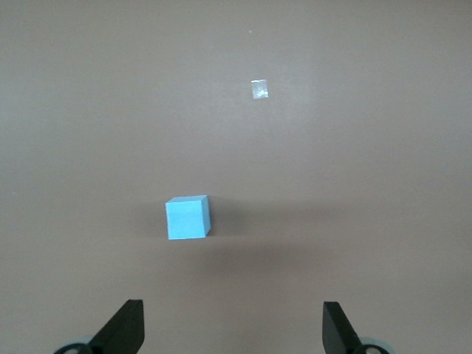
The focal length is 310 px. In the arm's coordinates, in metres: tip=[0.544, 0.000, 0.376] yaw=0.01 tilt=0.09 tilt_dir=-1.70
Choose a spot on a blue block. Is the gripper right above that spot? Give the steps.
Blue block: pixel (188, 218)
Spot straight below the gripper: (250, 189)
Error right in the picture ≈ -0.099 m
Error up in the picture ≈ -0.034 m
Picture right, in the arm's axes = (cos(yaw), sin(yaw)) = (cos(0.01), sin(0.01)) = (1.000, 0.010)
Picture up, in the arm's axes = (-sin(yaw), cos(yaw)) = (-0.010, 1.000)
Move = error right · picture right + error up · picture up = -0.099 · (1.000, 0.010) + (-0.034) · (-0.010, 1.000) = (-0.099, -0.035) m
New position = tip + move = (0.544, 0.000) + (-0.099, -0.035) = (0.445, -0.035) m
Distance to move = √((-0.099)² + (-0.035)²) = 0.105 m
Lined up (within 0.02 m)? 0.105 ≥ 0.02, so no
